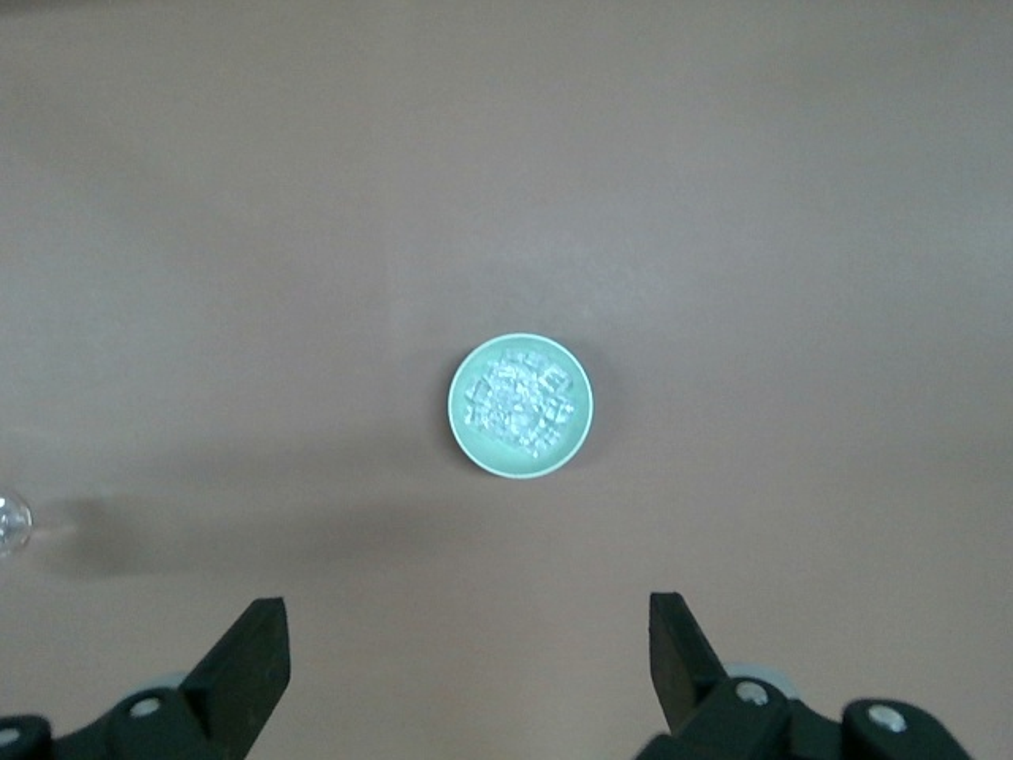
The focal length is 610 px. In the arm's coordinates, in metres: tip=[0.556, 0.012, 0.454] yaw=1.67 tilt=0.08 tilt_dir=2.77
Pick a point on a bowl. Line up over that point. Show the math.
Bowl: at (554, 407)
Spot straight below the gripper: (478, 425)
Gap right in the picture ≈ 0.075 m
Gap up in the picture ≈ 0.016 m
Picture right, in the arm's axes = (cos(yaw), sin(yaw)) = (cos(1.67), sin(1.67)) = (-0.099, 0.995)
Picture up, in the arm's axes = (-sin(yaw), cos(yaw)) = (-0.995, -0.099)
Move = gap right × picture right + gap up × picture up = 0.075 × (-0.099, 0.995) + 0.016 × (-0.995, -0.099) = (-0.023, 0.073) m
Target = tip + move = (0.556, 0.012) + (-0.023, 0.073) = (0.533, 0.085) m
Length of the move = √((-0.023)² + 0.073²) = 0.077 m
Lined up already (within 0.02 m)? 0.077 ≥ 0.02, so no
